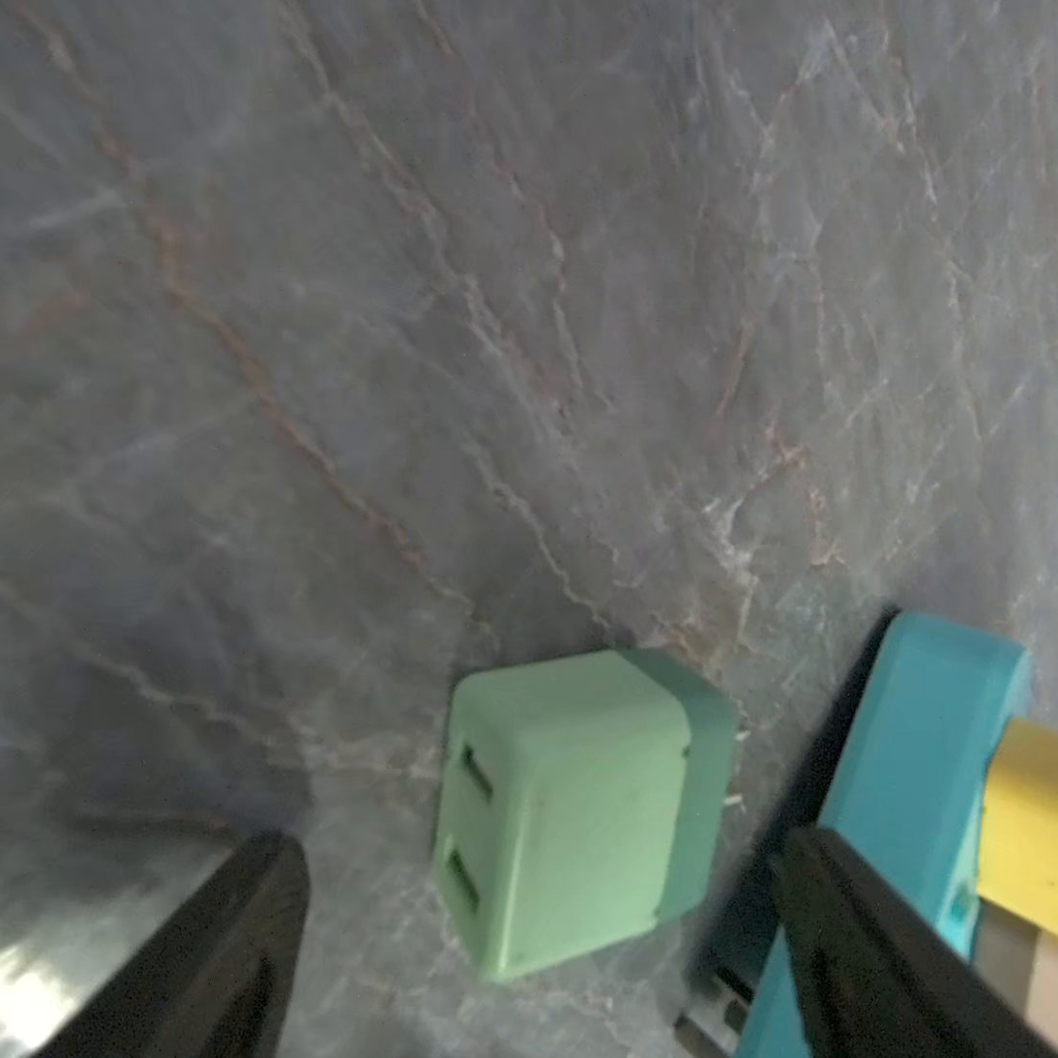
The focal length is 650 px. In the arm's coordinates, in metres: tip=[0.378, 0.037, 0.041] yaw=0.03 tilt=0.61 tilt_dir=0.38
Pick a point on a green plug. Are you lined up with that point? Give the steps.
Green plug: at (575, 815)
Going straight down, the gripper lands at: (528, 860)
Error right in the image: about 0.008 m
Error up in the image: about 0.004 m
Image right, in the arm's axes = (cos(yaw), sin(yaw)) = (cos(0.03), sin(0.03)) = (1.000, 0.030)
Image up, in the arm's axes = (-sin(yaw), cos(yaw)) = (-0.030, 1.000)
Move = error right * image right + error up * image up = 0.008 * (1.000, 0.030) + 0.004 * (-0.030, 1.000) = (0.008, 0.004) m
New position = tip + move = (0.378, 0.037) + (0.008, 0.004) = (0.386, 0.041) m
Length of the move = sqrt(0.008^2 + 0.004^2) = 0.009 m
Lined up (within 0.02 m)? 0.009 < 0.02, so yes
